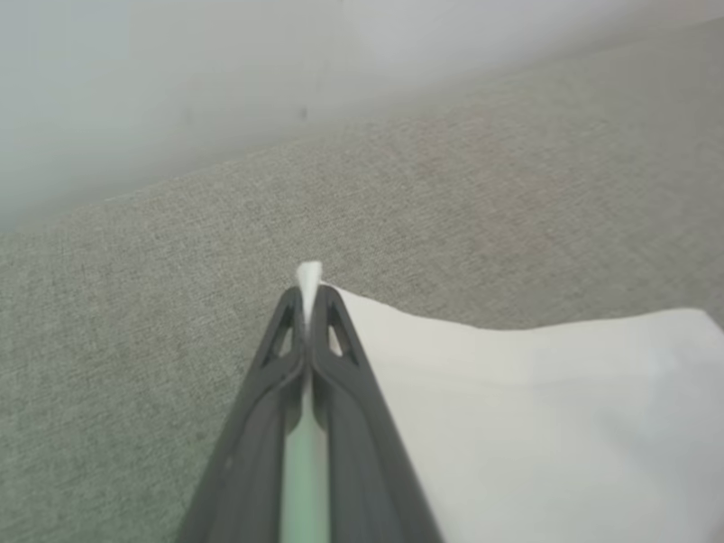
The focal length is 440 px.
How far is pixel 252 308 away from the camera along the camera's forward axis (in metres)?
0.14

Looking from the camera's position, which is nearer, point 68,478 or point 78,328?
point 68,478

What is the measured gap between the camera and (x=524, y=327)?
0.15 m

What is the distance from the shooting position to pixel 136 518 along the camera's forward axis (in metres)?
0.10

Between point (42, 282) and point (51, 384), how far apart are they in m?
0.04

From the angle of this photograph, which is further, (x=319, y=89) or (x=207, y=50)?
(x=319, y=89)

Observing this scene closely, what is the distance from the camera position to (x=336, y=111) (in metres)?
0.37

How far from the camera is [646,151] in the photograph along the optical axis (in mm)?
232

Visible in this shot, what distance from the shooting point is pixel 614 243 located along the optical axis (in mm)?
184

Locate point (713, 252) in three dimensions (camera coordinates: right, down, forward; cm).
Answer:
(14.2, -0.8, 19.0)

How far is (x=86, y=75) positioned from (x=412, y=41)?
245 millimetres

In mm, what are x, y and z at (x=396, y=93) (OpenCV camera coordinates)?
(29, -156, 390)

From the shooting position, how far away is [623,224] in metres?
0.19

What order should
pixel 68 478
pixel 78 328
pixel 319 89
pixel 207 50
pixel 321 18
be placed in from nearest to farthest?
pixel 68 478 → pixel 78 328 → pixel 207 50 → pixel 321 18 → pixel 319 89

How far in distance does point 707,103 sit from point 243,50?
0.28 metres

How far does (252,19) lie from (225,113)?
0.212ft

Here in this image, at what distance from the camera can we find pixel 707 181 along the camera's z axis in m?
0.22
